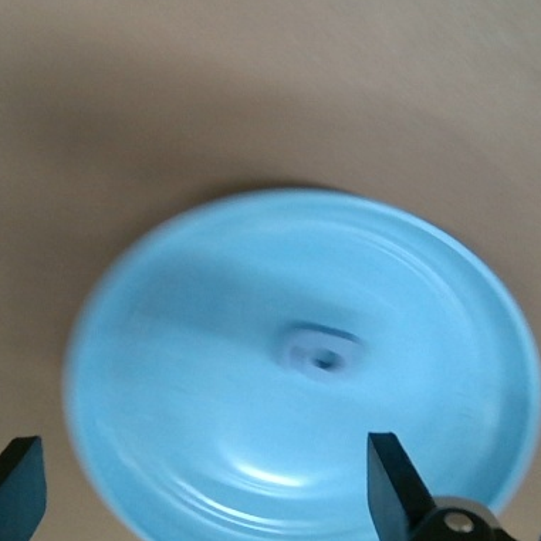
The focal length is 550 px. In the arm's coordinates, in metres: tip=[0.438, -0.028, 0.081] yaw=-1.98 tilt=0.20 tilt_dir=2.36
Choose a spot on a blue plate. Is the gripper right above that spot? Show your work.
Blue plate: at (277, 327)
Spot straight below the gripper: (229, 323)
Offset right in the image ≈ 0.021 m
Offset up in the image ≈ -0.002 m
Image right, in the arm's axes = (cos(yaw), sin(yaw)) = (cos(-1.98), sin(-1.98)) = (-0.398, -0.917)
Image up, in the arm's axes = (-sin(yaw), cos(yaw)) = (0.917, -0.398)
Move = offset right * image right + offset up * image up = 0.021 * (-0.398, -0.917) + (-0.002) * (0.917, -0.398) = (-0.010, -0.018) m
Target = tip + move = (0.438, -0.028) + (-0.010, -0.018) = (0.428, -0.046) m
Distance to move = sqrt((-0.010)^2 + (-0.018)^2) = 0.021 m
Lined up (within 0.02 m)? 0.021 >= 0.02, so no
